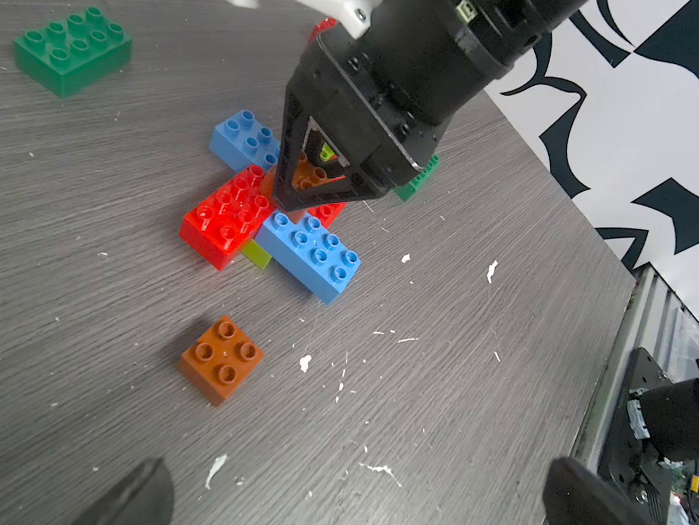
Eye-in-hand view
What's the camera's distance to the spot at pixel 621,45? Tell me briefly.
55.2 cm or so.
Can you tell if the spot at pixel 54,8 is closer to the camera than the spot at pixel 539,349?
Yes
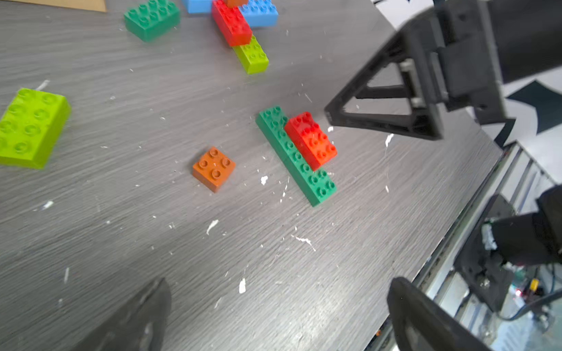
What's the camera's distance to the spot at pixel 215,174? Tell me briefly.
23.0 cm or so.
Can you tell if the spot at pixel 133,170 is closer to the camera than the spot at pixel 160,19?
Yes
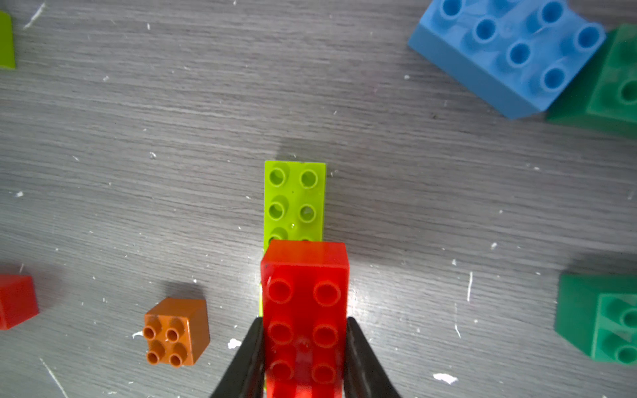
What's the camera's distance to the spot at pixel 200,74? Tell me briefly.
13.4 cm or so.
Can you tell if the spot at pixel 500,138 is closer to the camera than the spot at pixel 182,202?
Yes
